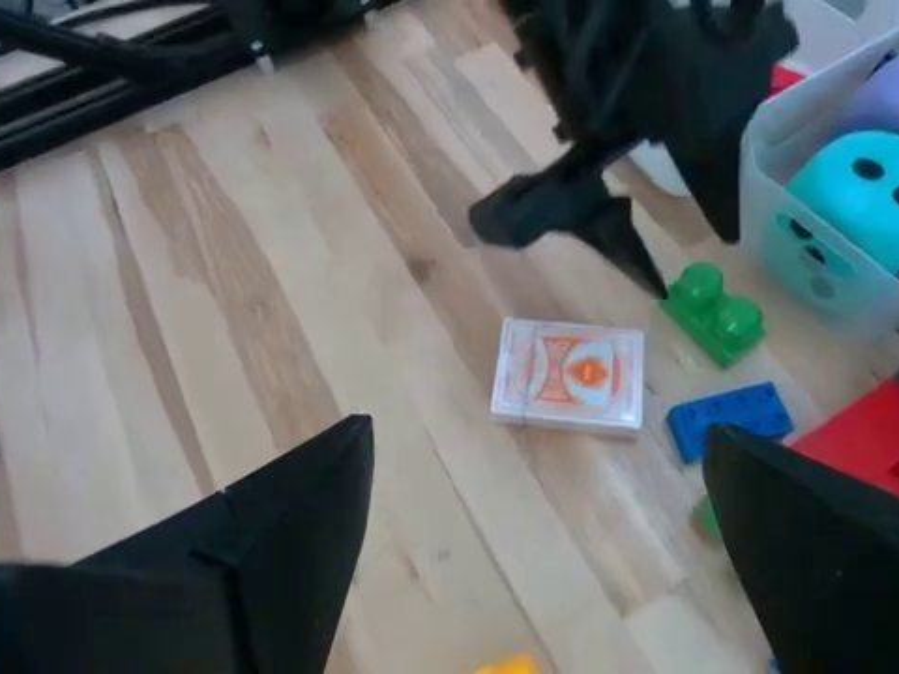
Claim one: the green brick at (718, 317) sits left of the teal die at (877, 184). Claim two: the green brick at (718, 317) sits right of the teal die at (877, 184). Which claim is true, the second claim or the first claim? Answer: the first claim
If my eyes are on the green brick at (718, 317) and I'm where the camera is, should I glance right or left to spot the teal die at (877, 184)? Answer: right
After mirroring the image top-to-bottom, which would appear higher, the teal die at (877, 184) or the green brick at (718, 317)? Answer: the green brick
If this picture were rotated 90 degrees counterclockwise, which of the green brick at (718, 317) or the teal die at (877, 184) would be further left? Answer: the teal die
